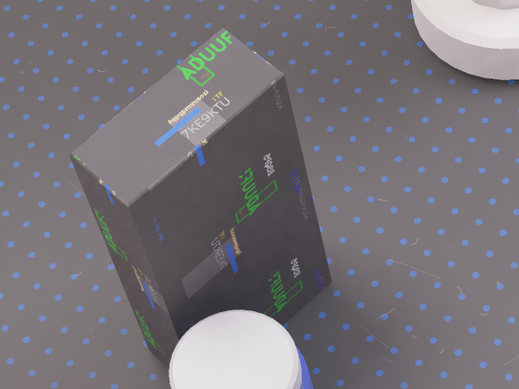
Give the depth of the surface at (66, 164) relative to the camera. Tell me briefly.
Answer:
40.8in or so.
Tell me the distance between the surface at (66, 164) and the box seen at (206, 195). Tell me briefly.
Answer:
Straight line: 8.4in.
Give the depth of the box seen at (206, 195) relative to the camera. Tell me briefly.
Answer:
Estimated at 33.1in.
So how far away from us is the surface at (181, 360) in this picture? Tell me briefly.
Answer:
Approximately 33.6in.
